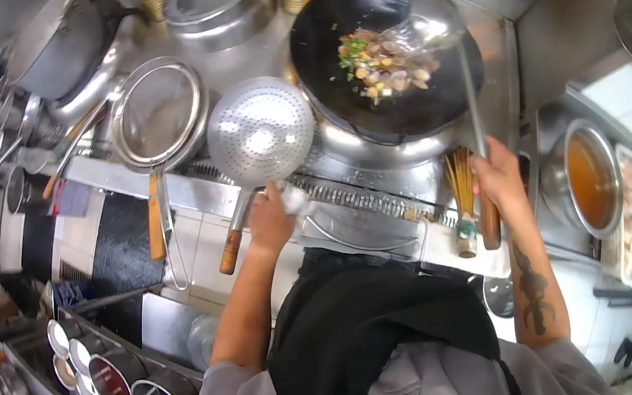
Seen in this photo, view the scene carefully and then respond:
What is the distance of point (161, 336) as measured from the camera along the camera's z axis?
44.43 inches

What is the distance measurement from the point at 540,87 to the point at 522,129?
0.486 ft

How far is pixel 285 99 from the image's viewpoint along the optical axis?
2.201ft

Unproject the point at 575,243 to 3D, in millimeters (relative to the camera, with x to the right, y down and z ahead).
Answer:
(729, 110, 560)

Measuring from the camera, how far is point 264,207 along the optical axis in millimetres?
587

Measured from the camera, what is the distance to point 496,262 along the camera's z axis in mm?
603

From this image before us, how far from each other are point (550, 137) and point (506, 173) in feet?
1.552

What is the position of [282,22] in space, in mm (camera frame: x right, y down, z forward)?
(-120, -559, 790)

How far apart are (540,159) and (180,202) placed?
0.945 metres

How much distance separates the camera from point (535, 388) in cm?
15.3

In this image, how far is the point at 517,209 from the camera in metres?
0.324

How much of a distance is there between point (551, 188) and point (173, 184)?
37.20 inches

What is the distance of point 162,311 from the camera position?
45.96 inches

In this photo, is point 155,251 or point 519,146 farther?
point 519,146

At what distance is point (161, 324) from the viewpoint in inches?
45.34

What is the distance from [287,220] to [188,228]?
1075 millimetres

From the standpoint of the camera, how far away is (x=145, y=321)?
1.170m

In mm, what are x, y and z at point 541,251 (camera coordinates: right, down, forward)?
(317, 69, 310)

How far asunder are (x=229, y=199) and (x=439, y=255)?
520mm
